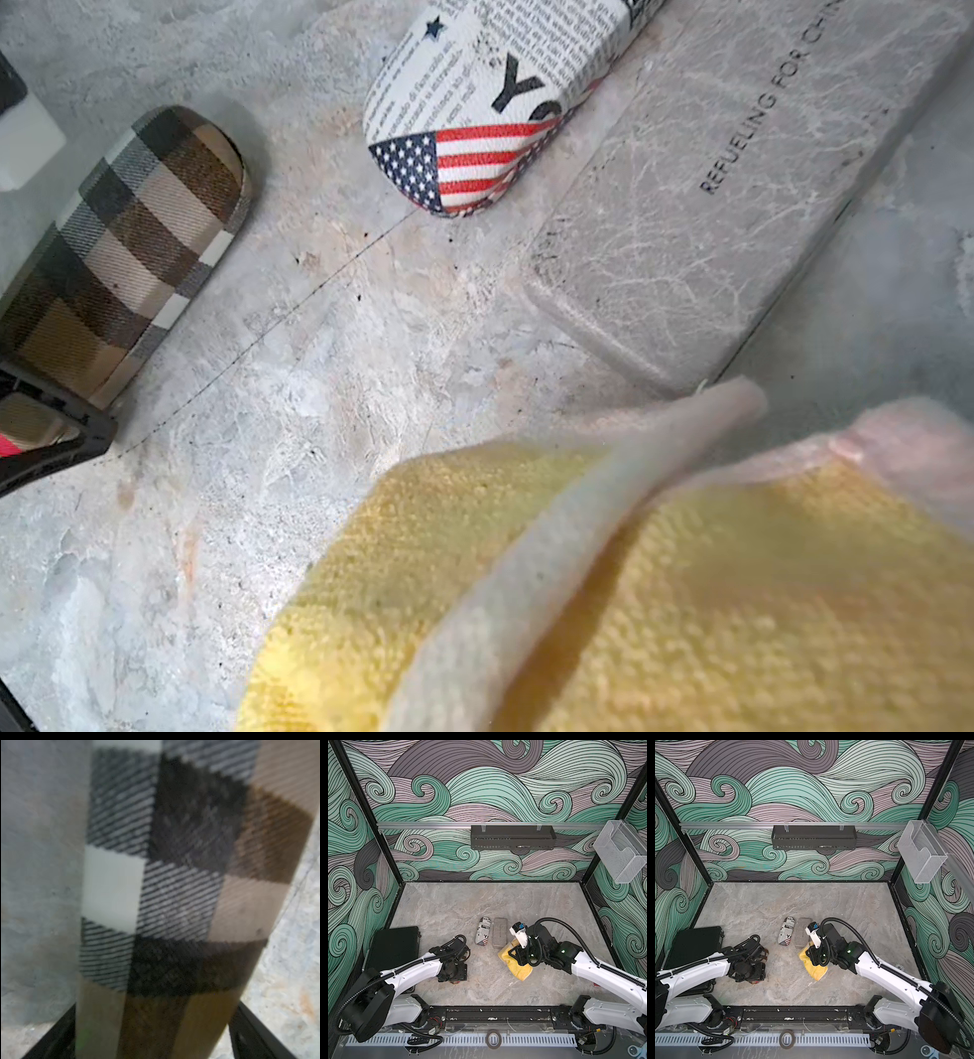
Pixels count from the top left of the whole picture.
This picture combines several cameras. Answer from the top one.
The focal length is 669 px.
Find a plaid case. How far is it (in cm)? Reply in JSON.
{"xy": [125, 250], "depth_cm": 27.5}
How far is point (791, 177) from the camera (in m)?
0.192
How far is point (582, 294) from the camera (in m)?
0.206
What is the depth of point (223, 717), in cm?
26.0
